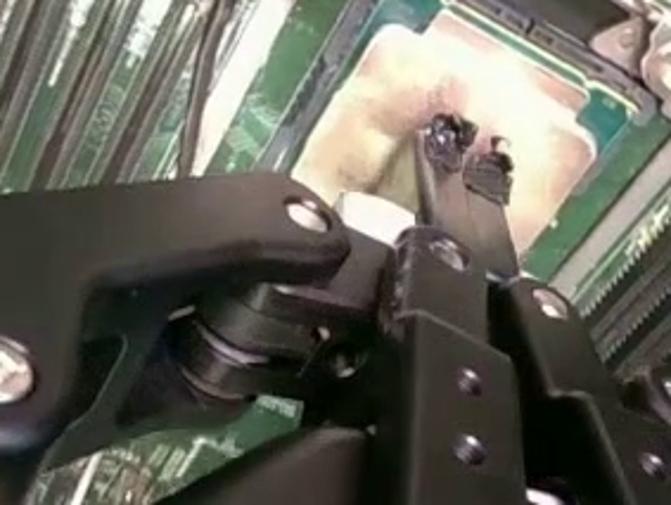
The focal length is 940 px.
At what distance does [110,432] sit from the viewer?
101mm

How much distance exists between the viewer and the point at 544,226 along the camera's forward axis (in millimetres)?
158

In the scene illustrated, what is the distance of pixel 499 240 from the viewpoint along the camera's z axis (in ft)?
0.47

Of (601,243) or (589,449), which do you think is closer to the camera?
(589,449)

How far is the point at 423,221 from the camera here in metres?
0.14

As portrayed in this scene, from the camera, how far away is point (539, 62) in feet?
0.48

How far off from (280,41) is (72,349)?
0.09 metres

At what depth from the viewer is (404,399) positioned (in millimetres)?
87

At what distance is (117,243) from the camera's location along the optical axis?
0.303ft

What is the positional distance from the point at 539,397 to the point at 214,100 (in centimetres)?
7.7

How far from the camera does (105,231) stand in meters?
0.09

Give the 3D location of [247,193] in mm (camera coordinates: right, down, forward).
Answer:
(-10, -7, 113)

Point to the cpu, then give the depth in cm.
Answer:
(380, 96), 14.8 cm

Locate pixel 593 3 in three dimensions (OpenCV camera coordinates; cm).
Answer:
(4.0, -3.9, 14.3)

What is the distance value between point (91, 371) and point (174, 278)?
1.3 centimetres

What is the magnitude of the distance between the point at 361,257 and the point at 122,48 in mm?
56

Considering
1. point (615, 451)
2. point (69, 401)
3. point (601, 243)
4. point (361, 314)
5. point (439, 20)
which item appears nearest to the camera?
point (69, 401)

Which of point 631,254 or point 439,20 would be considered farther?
point 631,254
